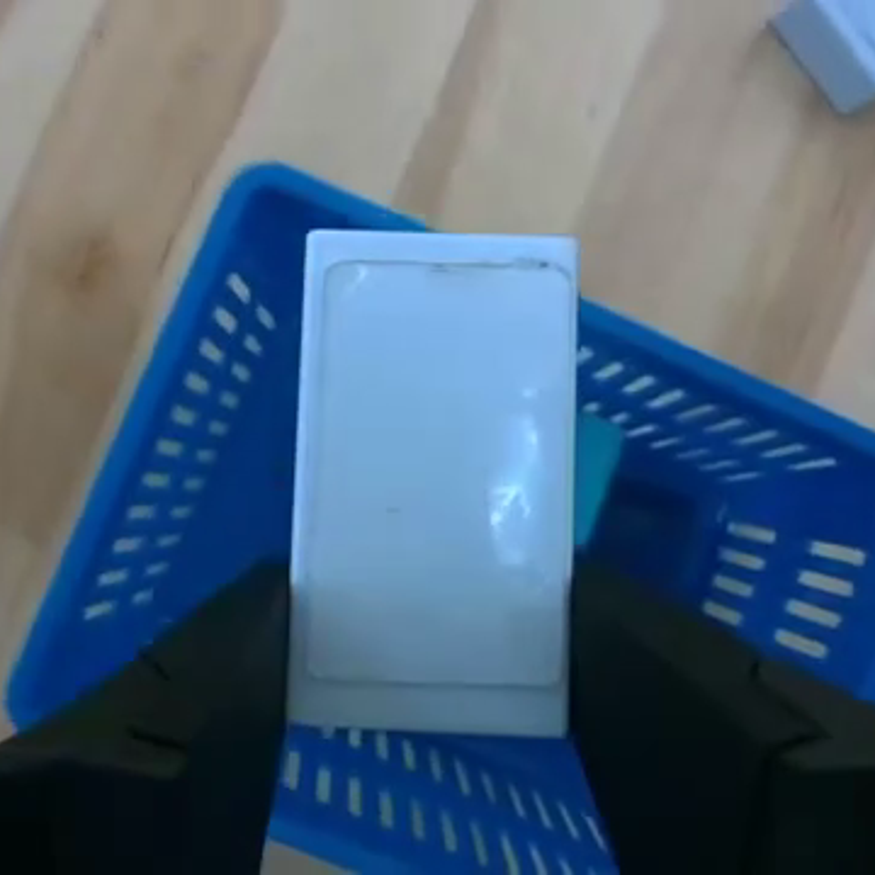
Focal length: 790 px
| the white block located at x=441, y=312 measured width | 33 millimeters. |
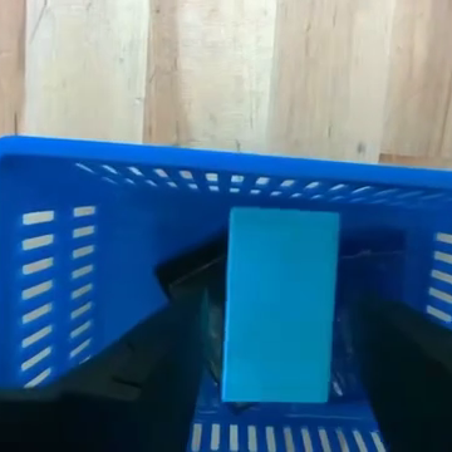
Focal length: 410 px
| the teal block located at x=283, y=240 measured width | 33 millimeters. |
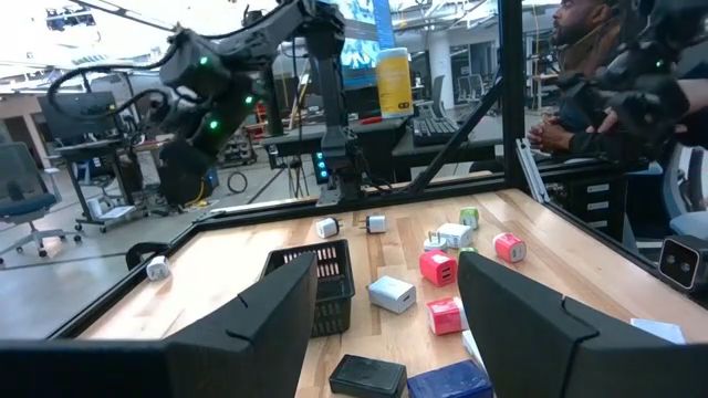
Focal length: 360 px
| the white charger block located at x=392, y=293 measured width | 35 millimeters. |
